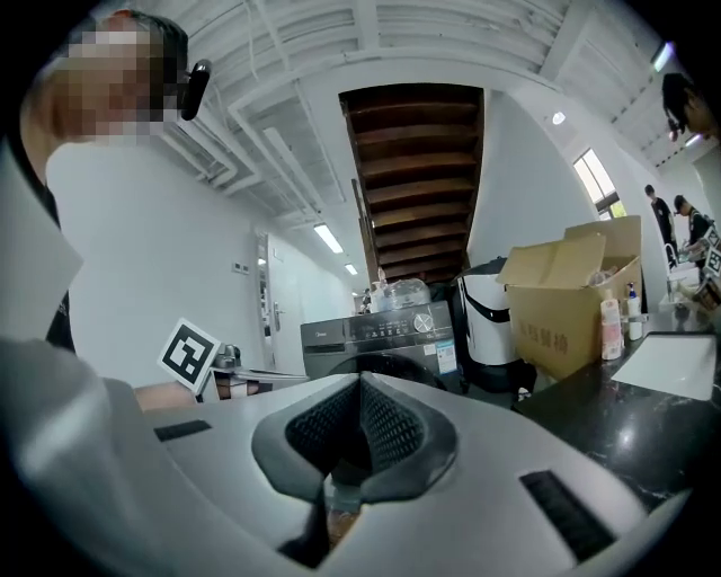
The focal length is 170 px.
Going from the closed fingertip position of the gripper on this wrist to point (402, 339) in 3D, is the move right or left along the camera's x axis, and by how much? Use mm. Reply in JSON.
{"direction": "right", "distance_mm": 144}

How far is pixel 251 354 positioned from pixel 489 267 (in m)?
2.29

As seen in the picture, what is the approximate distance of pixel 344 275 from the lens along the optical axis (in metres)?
4.64

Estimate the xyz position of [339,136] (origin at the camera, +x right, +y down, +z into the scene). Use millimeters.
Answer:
(-200, -1338, 1180)

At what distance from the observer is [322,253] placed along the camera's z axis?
3758 mm

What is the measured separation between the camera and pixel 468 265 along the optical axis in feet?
7.16

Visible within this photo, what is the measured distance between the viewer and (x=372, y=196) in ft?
5.16

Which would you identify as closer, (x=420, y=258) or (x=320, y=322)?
(x=320, y=322)

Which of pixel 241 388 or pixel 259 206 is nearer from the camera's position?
pixel 241 388

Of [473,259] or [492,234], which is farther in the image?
[473,259]

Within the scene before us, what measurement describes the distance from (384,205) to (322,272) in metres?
2.43

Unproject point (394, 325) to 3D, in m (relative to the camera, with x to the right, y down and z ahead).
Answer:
(0.111, 0.120, 0.575)

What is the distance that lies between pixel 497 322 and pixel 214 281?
7.582 ft

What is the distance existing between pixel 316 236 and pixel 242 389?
3273mm

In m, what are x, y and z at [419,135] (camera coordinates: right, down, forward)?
(0.495, -1.344, 1.136)

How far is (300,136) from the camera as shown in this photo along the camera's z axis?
4.121 ft

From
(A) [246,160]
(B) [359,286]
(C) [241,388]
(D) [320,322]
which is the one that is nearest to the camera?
(C) [241,388]

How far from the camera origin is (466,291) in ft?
4.51

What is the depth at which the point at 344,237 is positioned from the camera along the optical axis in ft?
10.87

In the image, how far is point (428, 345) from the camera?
542 millimetres

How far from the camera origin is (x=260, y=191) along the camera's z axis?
5.622 ft

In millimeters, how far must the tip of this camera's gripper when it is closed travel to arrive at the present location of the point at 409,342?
495

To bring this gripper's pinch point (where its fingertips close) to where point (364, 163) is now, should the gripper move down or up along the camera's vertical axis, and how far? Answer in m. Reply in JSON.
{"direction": "up", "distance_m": 1.239}

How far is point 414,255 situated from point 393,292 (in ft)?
3.01

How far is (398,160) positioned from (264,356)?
93.11 inches

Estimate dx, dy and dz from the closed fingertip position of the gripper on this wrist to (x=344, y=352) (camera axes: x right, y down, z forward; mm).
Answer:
(-61, 175, 498)

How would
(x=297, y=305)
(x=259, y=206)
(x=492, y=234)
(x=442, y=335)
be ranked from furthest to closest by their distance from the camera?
(x=297, y=305), (x=259, y=206), (x=492, y=234), (x=442, y=335)
